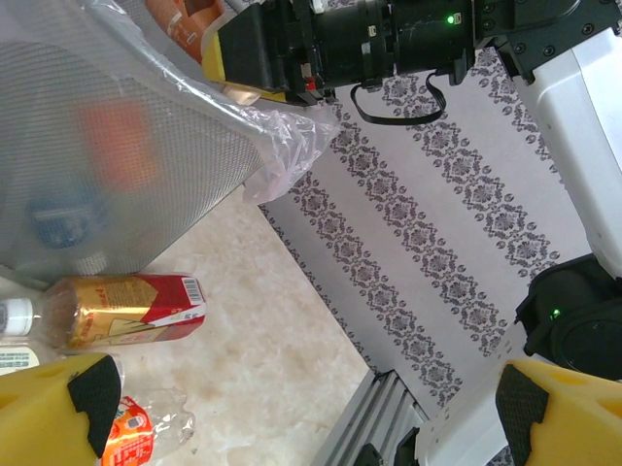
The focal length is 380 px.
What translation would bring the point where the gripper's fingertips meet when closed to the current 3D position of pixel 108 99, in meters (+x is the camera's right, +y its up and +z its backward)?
(-0.122, 0.119, -0.140)

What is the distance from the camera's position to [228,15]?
11.72 inches

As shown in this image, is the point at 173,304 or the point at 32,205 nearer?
the point at 32,205

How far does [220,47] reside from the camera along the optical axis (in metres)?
0.277

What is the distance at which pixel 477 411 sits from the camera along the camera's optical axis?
36.5 cm

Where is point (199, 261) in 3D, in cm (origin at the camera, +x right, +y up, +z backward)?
(-15.2, -3.7, -55.5)

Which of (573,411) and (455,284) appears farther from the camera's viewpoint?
(455,284)

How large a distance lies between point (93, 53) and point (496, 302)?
0.684m

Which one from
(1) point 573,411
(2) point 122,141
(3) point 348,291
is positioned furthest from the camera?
(3) point 348,291

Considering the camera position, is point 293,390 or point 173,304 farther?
point 293,390

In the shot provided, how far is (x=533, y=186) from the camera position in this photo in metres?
0.619

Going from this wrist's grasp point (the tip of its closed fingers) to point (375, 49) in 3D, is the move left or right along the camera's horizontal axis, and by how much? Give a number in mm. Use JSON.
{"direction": "right", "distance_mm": 49}

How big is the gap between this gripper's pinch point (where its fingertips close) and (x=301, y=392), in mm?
493

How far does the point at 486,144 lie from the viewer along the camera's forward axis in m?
0.640

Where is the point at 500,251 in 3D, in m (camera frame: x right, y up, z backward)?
(0.338, -0.027, -0.656)

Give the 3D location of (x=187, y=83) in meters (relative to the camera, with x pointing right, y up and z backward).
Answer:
(-0.068, 0.089, -0.222)

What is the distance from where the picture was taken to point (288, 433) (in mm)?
487

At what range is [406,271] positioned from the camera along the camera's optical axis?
0.734 m

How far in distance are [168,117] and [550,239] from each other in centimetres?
62.3

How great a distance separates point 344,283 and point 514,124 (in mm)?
422

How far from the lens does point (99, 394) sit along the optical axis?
8.7cm

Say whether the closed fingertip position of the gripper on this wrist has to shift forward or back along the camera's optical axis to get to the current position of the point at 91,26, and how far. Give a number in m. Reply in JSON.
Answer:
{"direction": "forward", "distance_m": 0.109}

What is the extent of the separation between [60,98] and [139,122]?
50 mm

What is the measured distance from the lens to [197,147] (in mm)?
268

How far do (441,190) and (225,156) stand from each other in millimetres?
501

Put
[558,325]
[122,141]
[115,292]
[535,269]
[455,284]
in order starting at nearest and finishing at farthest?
[122,141] → [558,325] → [115,292] → [535,269] → [455,284]

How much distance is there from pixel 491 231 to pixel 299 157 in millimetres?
490
